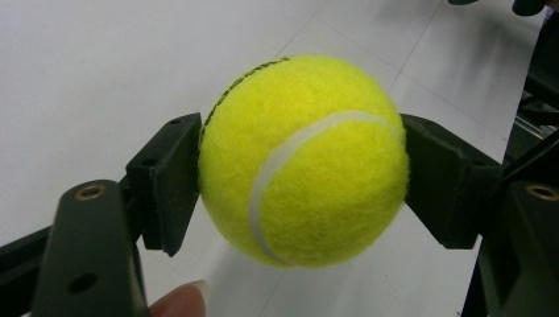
Q1. Find the distance between the spot at (218, 98) and the camera. [centimetres] Answer in JSON.
A1. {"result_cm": 20.7}

Q2. From this vantage point, how far off is the spot at (228, 193)? [centimetres] Answer in JSON.
A2. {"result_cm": 8.2}

Q3. What's the z-distance of the spot at (293, 291) from the camera? [centimetres] Answer in JSON.
A3. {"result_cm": 16.7}

Q4. I'm wondering how far the spot at (15, 145) is from the spot at (273, 271). [centimetres] Answer in JSON.
A4. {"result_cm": 16.9}

